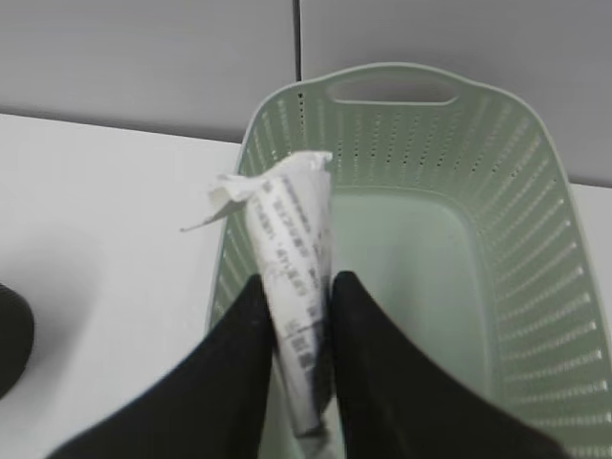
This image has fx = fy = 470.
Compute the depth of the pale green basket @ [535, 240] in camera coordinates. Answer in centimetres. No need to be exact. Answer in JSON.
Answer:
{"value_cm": 24}
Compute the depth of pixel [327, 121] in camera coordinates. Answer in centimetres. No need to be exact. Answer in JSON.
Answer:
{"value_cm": 27}
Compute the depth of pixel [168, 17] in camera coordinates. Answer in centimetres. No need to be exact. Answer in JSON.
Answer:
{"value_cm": 24}
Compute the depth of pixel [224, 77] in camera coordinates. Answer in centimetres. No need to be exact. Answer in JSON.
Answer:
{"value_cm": 27}
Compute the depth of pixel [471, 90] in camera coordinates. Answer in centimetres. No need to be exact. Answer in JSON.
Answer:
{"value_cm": 24}
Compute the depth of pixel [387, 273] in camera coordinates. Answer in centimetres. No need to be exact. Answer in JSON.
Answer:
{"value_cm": 29}
